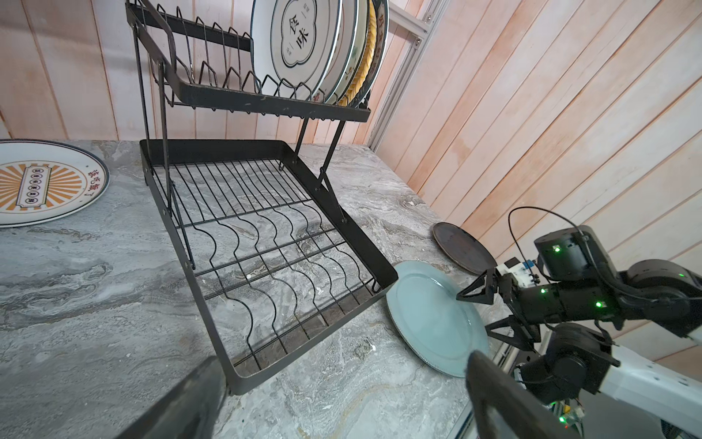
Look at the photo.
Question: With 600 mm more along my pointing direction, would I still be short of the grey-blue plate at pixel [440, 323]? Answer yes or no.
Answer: No

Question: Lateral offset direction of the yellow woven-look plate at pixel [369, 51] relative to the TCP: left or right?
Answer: right

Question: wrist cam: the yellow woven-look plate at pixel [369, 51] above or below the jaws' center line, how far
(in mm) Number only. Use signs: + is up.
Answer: +137

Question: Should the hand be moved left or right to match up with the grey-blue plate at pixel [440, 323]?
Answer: right

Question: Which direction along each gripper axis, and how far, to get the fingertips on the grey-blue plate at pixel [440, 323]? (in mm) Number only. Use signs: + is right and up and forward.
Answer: (+192, -287, +286)

